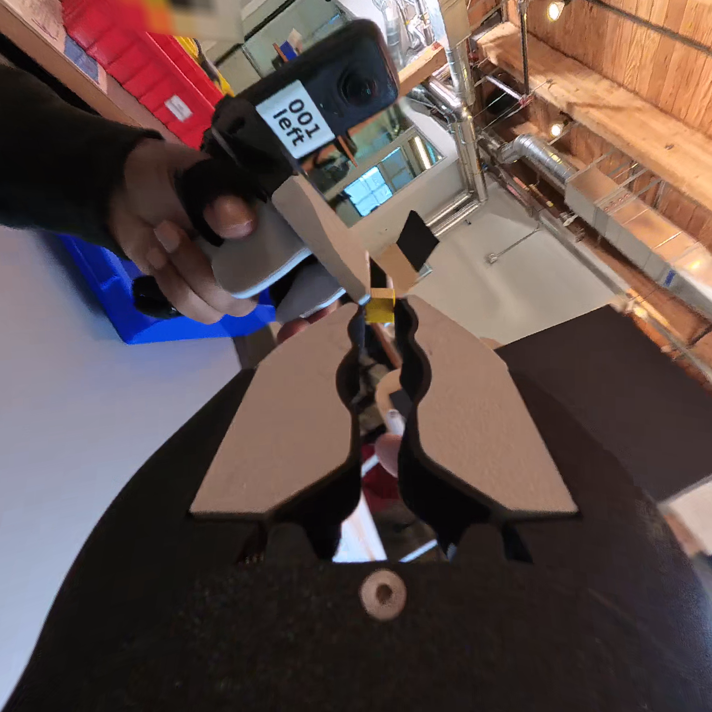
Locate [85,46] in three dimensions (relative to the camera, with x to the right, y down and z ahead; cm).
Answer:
(-45.6, -52.9, 64.0)

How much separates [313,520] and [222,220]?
125mm

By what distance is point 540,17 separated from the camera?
10.791 ft

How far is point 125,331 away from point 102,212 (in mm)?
245

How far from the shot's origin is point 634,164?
3.242 m

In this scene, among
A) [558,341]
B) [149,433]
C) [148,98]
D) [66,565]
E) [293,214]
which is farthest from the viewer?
[148,98]

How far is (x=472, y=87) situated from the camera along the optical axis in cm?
396.5

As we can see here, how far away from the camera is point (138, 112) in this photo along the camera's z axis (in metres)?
0.696

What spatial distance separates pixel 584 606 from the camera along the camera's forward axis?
0.159ft

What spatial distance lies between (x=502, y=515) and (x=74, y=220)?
260mm

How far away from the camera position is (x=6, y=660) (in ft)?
0.771

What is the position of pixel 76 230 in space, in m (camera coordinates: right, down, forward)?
(-0.159, -0.073, 0.224)

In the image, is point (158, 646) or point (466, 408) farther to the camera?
point (466, 408)

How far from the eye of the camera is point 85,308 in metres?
0.416

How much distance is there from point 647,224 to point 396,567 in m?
3.713

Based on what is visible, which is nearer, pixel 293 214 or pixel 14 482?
pixel 293 214

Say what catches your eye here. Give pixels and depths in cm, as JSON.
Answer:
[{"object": "yellow block", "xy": [380, 304], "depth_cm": 13.8}]

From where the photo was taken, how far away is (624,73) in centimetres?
284.5
